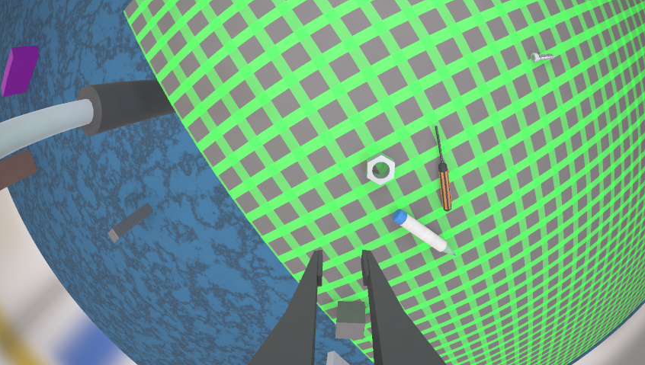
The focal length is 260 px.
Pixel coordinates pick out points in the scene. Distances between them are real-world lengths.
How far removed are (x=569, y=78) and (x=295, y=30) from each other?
391 millimetres

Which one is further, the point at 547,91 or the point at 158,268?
the point at 158,268

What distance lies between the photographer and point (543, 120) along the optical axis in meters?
0.262

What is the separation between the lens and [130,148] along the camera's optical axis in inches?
49.94

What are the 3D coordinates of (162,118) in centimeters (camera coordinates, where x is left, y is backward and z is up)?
(85.5, -118.1, 34.2)

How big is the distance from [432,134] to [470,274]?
9.65 inches

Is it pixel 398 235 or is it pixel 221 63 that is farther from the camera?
pixel 398 235

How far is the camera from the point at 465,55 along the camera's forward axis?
0.825 ft

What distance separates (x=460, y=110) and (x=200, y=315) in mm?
2175

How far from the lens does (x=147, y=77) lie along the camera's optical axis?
1105mm

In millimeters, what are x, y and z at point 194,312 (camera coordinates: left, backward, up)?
(1028, -1727, -1038)

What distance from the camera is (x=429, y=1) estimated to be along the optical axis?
0.766 ft

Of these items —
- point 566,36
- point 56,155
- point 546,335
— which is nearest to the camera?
point 566,36

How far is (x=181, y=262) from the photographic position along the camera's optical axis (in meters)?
1.530

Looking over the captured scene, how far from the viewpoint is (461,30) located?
0.241 m

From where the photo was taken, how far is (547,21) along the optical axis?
0.210 metres

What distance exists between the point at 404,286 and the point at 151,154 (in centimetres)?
146.1
